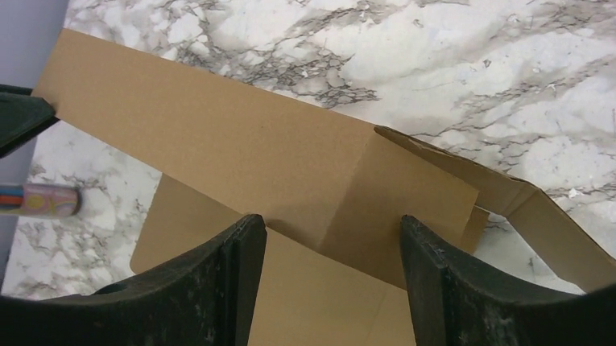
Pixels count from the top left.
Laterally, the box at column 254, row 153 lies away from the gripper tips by 3.7 centimeters left.
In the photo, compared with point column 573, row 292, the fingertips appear higher.
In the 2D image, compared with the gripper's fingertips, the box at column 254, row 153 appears higher.
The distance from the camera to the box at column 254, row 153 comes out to 16.8 centimeters.
